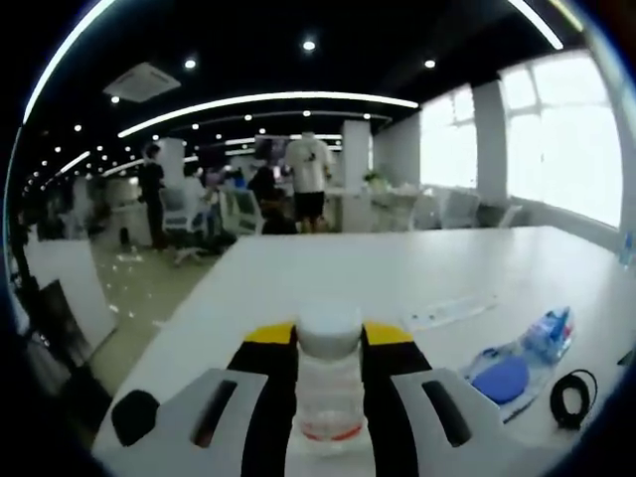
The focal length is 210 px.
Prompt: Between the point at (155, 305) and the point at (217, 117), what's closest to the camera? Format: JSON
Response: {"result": "point at (155, 305)"}

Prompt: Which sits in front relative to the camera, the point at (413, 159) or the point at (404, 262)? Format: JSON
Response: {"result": "point at (404, 262)"}

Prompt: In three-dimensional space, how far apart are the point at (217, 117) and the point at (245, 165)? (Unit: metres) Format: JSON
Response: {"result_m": 1.46}

